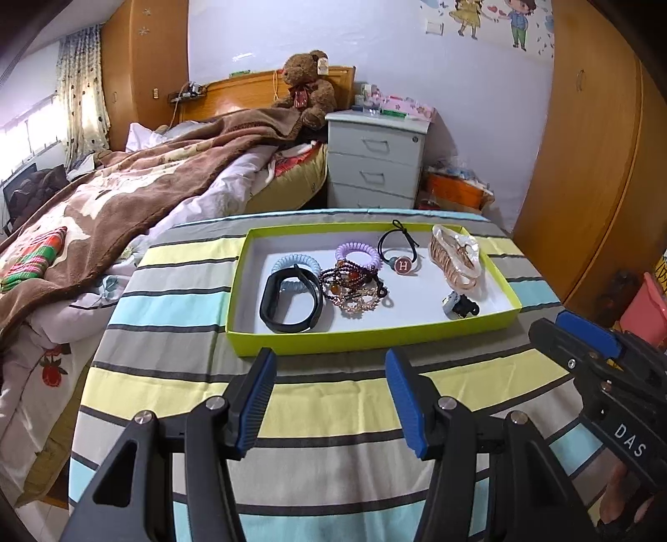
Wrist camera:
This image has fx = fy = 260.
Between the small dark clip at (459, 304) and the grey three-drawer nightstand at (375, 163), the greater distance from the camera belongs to the grey three-drawer nightstand.
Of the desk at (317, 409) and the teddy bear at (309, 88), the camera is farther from the teddy bear.
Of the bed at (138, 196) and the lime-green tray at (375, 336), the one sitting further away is the bed.
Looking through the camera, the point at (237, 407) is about 7.5 centimeters away.
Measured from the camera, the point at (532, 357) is 19.8 centimeters away.
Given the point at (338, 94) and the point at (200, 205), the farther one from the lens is the point at (338, 94).
